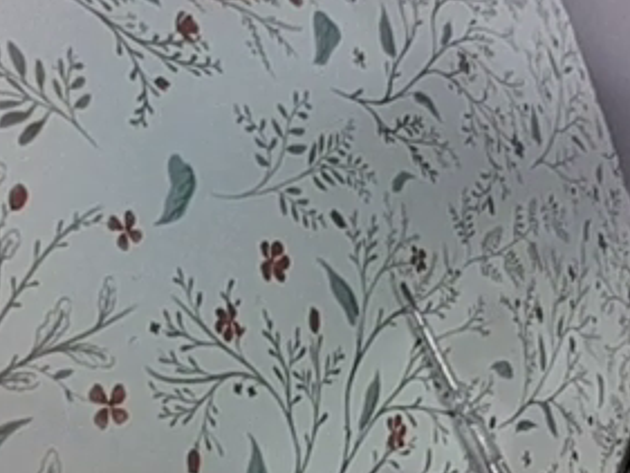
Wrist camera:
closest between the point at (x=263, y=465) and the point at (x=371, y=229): point at (x=263, y=465)
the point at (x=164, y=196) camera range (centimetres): 24.9
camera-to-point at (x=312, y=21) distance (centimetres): 34.3
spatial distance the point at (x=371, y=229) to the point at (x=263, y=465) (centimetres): 12.5
